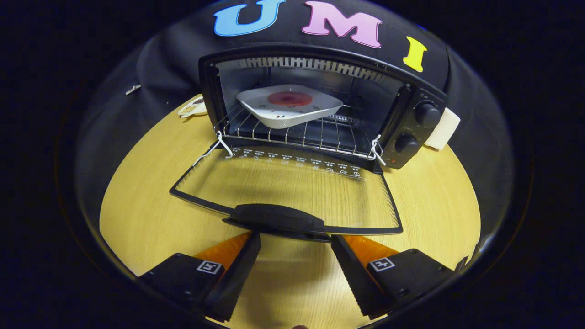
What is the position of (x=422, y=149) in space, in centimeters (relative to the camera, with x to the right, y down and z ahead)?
(36.2, -6.9, 31.6)

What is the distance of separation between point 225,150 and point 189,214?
0.15m

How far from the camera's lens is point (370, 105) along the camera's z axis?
0.22m

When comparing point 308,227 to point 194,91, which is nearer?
point 308,227

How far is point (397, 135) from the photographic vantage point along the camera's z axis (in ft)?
0.57

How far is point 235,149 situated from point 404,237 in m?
0.34

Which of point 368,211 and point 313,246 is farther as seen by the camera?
point 368,211

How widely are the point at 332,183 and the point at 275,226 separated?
12.7 centimetres

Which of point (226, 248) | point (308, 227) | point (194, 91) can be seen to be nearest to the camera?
point (226, 248)

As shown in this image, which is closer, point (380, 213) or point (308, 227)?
point (308, 227)

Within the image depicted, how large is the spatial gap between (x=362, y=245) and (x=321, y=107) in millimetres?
219

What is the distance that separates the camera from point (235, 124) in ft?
0.78

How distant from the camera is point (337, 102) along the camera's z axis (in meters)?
0.23

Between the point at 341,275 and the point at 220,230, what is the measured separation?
0.17 meters

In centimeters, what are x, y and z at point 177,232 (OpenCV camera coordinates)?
(-18.0, 10.7, 15.2)

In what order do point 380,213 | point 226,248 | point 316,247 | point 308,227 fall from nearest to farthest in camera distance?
point 226,248, point 308,227, point 316,247, point 380,213

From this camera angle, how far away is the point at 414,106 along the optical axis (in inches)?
5.03

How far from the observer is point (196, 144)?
0.27 metres

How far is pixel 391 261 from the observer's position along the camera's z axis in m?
0.06

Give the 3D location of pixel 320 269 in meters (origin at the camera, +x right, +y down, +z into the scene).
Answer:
(0.029, 0.138, 0.142)

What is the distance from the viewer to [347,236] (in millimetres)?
124

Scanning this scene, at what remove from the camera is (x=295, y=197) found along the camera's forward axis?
0.21 metres

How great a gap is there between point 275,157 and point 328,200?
0.12 meters
